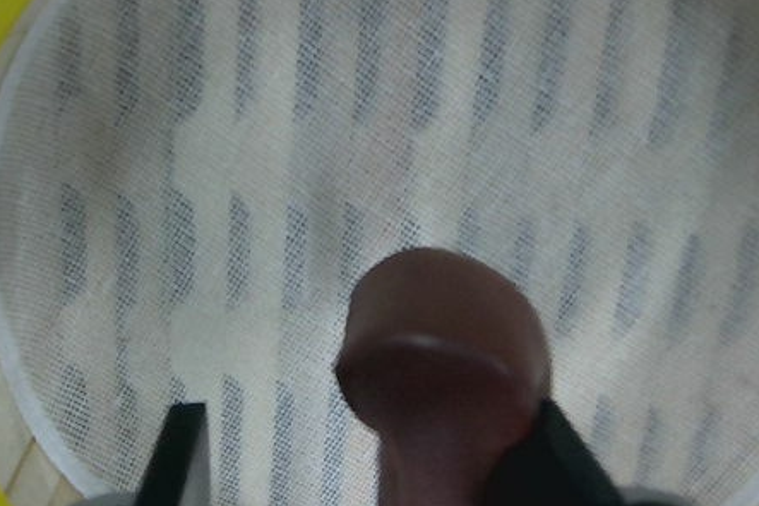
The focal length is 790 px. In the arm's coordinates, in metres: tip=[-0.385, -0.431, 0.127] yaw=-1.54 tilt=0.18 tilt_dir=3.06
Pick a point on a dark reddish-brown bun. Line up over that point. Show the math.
Dark reddish-brown bun: pixel (442, 335)
Spot straight below the gripper: (360, 441)
Offset right in the image ≈ 0.013 m
Offset up in the image ≈ 0.032 m
Image right, in the arm's axes = (cos(yaw), sin(yaw)) = (cos(-1.54), sin(-1.54)) = (0.031, -1.000)
Image up, in the arm's axes = (-sin(yaw), cos(yaw)) = (1.000, 0.031)
Move = offset right × image right + offset up × image up = 0.013 × (0.031, -1.000) + 0.032 × (1.000, 0.031) = (0.032, -0.012) m
Goal = tip + move = (-0.385, -0.431) + (0.032, -0.012) = (-0.353, -0.443) m
Length of the move = √(0.032² + (-0.012)²) = 0.034 m
Lined up before moving (within 0.02 m)? 0.034 ≥ 0.02, so no
